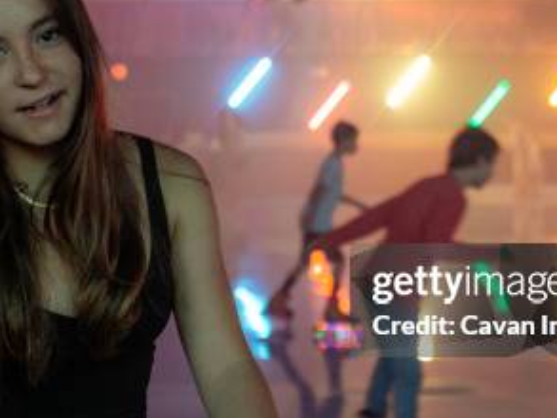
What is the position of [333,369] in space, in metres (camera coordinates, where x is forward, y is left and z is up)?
(5.71, -0.26, -0.77)

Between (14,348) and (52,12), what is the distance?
32 cm

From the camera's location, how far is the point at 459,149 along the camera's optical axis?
437 cm

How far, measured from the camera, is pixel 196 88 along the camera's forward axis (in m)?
18.9

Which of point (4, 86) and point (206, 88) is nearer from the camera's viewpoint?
point (4, 86)

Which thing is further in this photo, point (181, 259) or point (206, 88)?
point (206, 88)

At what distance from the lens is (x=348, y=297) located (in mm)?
8110

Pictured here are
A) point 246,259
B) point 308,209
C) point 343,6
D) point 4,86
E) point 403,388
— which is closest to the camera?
point 4,86

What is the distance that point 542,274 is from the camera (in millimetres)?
5415

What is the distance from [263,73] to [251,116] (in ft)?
2.90

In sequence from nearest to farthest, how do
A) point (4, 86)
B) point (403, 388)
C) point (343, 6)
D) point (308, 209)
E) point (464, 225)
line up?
point (4, 86) < point (403, 388) < point (308, 209) < point (464, 225) < point (343, 6)

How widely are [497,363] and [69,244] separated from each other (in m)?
5.17

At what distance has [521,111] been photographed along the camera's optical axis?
19280mm

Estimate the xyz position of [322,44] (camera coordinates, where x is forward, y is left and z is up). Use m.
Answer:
(18.45, -0.68, 2.57)

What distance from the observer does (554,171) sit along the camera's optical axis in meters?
19.8

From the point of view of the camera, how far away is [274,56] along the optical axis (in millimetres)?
18828

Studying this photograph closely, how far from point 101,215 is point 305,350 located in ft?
16.9

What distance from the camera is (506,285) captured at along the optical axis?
4.93 metres

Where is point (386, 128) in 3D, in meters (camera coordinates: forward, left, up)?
(19.60, -1.79, 1.34)

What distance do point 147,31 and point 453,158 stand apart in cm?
1459

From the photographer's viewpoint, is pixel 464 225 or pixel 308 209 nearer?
pixel 308 209

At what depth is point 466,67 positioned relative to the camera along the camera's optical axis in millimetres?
19248

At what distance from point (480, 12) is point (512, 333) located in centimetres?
1284
